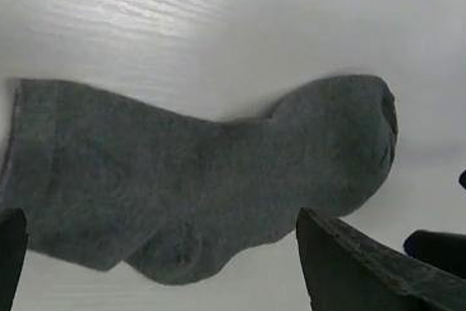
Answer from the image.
Straight-line range from the fingertips to the grey sock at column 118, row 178: 9.2 centimeters.
